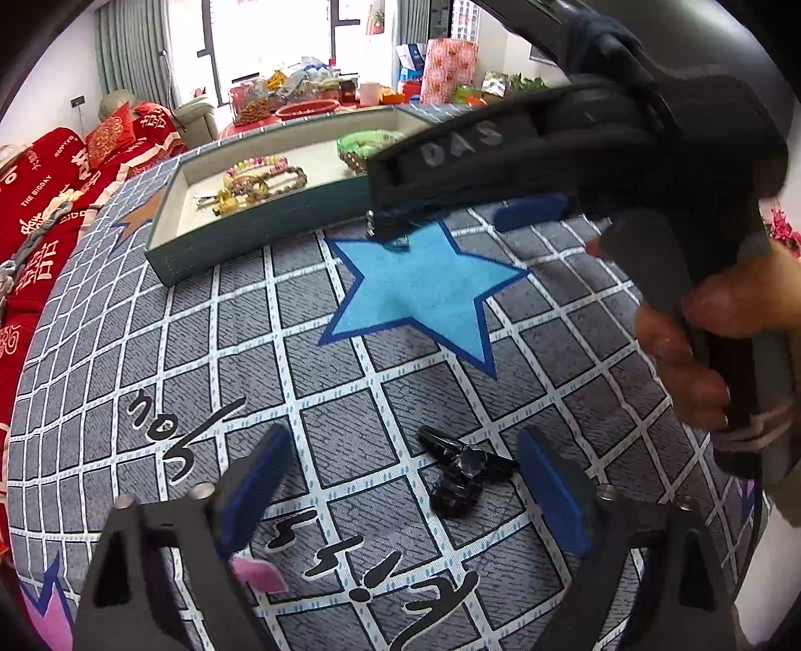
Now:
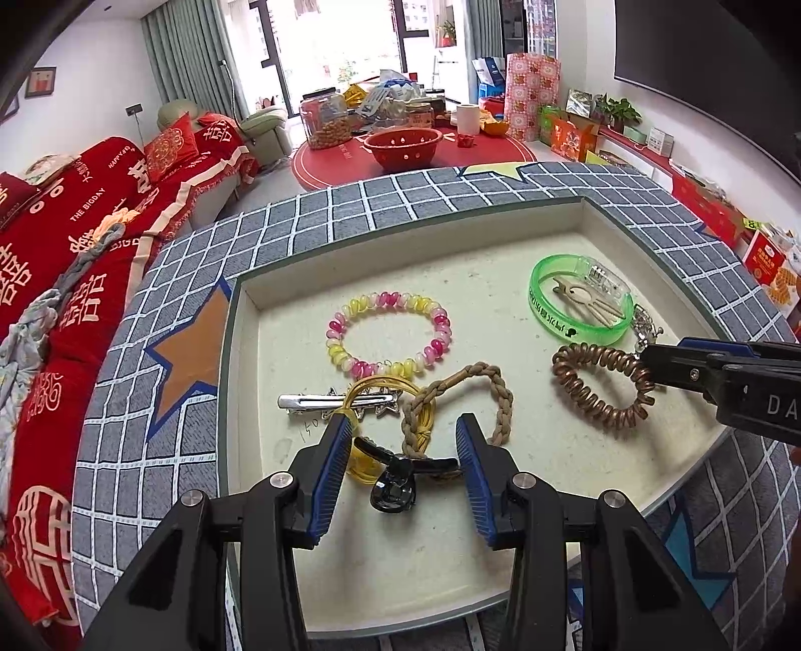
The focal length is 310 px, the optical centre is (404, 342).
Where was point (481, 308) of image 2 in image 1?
[310, 159]
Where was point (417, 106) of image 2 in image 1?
[328, 85]
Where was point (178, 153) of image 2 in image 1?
[117, 140]
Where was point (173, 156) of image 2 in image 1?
[112, 143]
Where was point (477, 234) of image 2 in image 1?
[319, 133]
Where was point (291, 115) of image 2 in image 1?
[220, 105]
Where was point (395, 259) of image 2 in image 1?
[269, 149]
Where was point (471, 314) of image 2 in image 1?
[303, 161]
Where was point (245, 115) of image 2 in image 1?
[178, 104]
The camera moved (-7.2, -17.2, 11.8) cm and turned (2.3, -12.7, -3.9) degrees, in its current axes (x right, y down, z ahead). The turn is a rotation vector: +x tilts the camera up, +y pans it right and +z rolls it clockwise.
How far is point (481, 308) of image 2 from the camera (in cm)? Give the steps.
In image 1: (310, 159)
Lens distortion: too large to triangulate
Depth ≈ 18.9 cm
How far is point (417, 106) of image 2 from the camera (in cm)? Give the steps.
In image 1: (328, 85)
Lens distortion: too large to triangulate
Depth ≈ 79.9 cm
